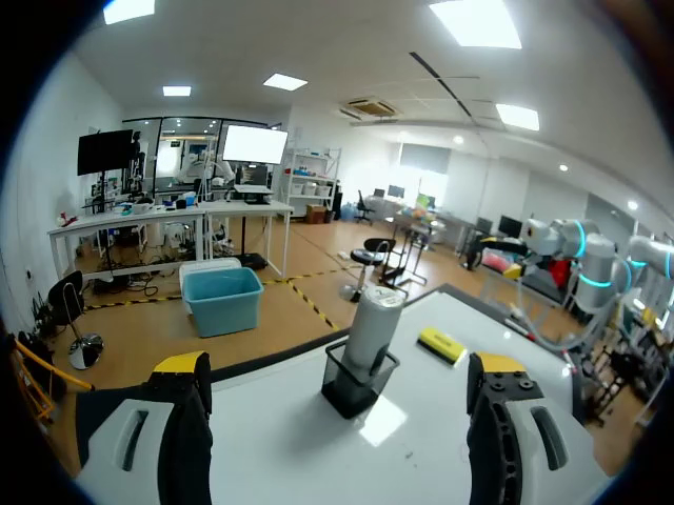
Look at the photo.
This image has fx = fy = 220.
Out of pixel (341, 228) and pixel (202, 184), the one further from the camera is pixel (341, 228).
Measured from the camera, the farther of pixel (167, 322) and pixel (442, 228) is pixel (442, 228).
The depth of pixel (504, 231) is 11.7 feet.
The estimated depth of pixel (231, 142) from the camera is 5.5 feet.
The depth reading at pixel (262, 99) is 11.6 feet.
